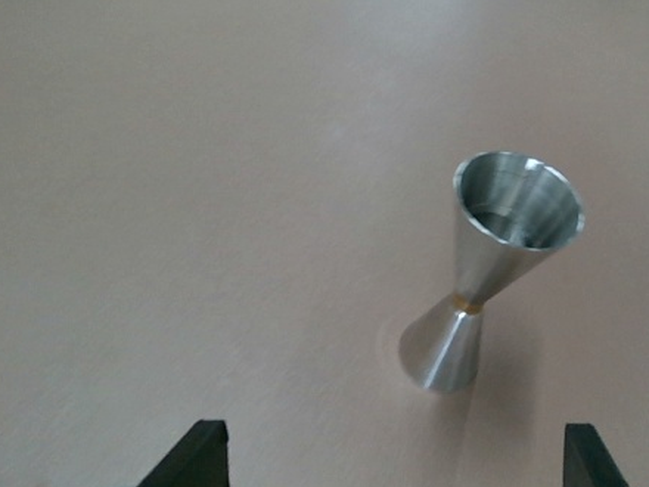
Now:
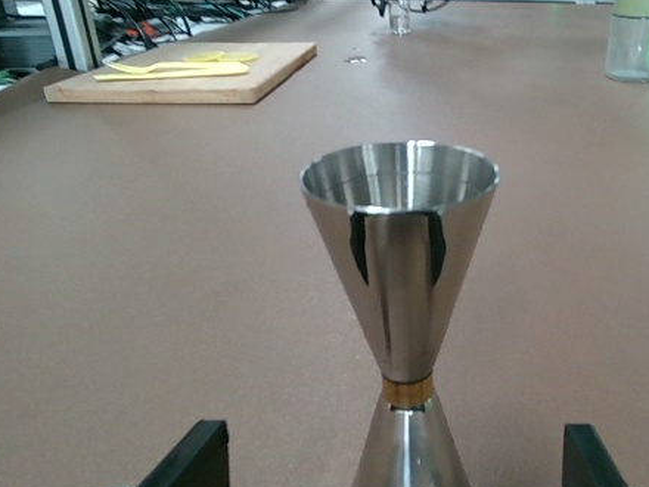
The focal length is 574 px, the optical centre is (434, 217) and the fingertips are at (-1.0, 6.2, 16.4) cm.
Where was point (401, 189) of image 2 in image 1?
[518, 190]
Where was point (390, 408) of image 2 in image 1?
[451, 308]
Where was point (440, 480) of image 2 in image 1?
[464, 351]
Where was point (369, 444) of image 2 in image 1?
[429, 317]
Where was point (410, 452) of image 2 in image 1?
[454, 336]
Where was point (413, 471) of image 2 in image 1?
[451, 346]
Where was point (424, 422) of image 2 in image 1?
[469, 324]
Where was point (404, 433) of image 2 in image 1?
[455, 324]
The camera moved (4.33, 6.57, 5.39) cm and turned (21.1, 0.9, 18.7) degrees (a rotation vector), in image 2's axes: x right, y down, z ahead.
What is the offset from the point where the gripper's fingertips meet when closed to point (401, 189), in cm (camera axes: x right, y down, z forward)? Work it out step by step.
Same point in image 1: (518, 190)
Lens distortion: small
Corrected for the turn = (518, 190) rotated by (-21.1, -0.9, -18.7) degrees = (534, 378)
Shift in y = 378 − 189 = 189 px
Pixels from centre = 378 − 217 = 161 px
Depth = (focal length × move down − pixels from centre × move ahead) ÷ shift = (574 × 6.57 − 161 × 5.39) ÷ 189 = (3771.18 − 867.79) ÷ 189 = 2903.39 ÷ 189 = 15.4 cm
Right of the camera = (x − centre x) × depth ÷ focal length = (401 − 434) × 15.4 ÷ 574 = -0.9 cm
Down from the camera = (y − centre y) × depth ÷ focal length = (189 − 217) × 15.4 ÷ 574 = -0.8 cm
From the fingertips = (right, down, depth) − fingertips = (-0.9, -0.8, 15.4) − (-1.0, 6.2, 16.4) = (0.1, -7.0, -1.0) cm
Would closing now pinch that exact spot? no
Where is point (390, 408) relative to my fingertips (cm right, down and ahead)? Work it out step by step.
Same point in image 1: (451, 308)
Lens distortion: small
Corrected for the turn = (451, 308) rotated by (-21.1, -0.9, -18.7) degrees = (514, 534)
Shift in y = 534 − 408 = 126 px
Pixels from centre = 534 − 217 = 317 px
Depth = (focal length × move down − pixels from centre × move ahead) ÷ shift = (574 × 6.57 − 317 × 5.39) ÷ 126 = (3771.18 − 1708.63) ÷ 126 = 2062.55 ÷ 126 = 16.4 cm
Right of the camera = (x − centre x) × depth ÷ focal length = (390 − 434) × 16.4 ÷ 574 = -1.3 cm
Down from the camera = (y − centre y) × depth ÷ focal length = (408 − 217) × 16.4 ÷ 574 = 5.5 cm
From the fingertips = (right, down, depth) − fingertips = (-1.3, 5.5, 16.4) − (-1.0, 6.2, 16.4) = (-0.3, -0.7, 0.0) cm
Would closing now pinch that exact spot? yes
